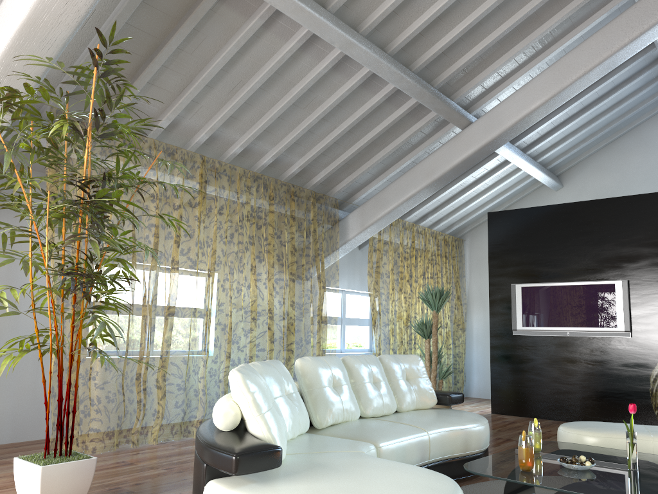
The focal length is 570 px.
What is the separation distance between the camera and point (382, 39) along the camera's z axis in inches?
197

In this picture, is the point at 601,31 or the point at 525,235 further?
the point at 525,235

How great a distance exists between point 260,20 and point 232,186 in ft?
20.4

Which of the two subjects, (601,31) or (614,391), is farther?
(614,391)

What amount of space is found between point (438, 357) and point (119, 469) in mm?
3811

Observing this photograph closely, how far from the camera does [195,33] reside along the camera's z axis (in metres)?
4.27

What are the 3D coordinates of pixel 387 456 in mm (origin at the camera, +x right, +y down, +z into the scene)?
(322, 1147, 3125)

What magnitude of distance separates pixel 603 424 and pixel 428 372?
8.61 feet

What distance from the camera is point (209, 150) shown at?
18.1 feet

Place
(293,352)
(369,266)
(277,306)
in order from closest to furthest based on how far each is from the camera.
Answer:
(277,306) < (293,352) < (369,266)

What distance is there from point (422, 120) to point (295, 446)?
171 inches

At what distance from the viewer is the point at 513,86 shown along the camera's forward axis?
6.31 meters

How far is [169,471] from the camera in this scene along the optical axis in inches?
151

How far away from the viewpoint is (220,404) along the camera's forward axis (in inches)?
96.9

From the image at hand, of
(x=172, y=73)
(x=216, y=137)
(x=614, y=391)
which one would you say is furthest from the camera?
(x=614, y=391)

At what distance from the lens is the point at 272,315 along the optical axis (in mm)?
13500

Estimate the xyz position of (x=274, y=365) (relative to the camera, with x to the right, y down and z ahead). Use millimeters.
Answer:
(-308, 669, 3231)

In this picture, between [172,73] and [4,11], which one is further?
[172,73]

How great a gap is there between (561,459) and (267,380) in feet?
5.09

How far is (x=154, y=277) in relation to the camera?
49.7 ft

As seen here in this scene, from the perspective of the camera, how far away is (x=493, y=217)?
24.8 ft

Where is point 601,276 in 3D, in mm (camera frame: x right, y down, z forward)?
(3166, 340, 6630)

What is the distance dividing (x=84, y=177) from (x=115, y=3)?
1.61 meters
